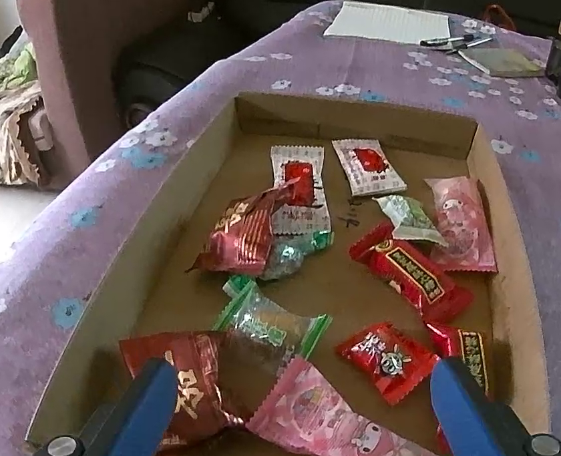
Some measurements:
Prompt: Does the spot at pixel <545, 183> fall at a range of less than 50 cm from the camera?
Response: Yes.

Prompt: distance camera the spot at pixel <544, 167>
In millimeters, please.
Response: 308

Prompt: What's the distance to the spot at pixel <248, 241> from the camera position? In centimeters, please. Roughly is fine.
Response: 22

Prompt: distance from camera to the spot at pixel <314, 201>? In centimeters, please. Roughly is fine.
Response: 26

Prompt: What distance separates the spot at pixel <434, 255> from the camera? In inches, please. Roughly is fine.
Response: 9

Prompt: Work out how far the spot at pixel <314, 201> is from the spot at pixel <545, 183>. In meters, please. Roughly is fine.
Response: 0.20

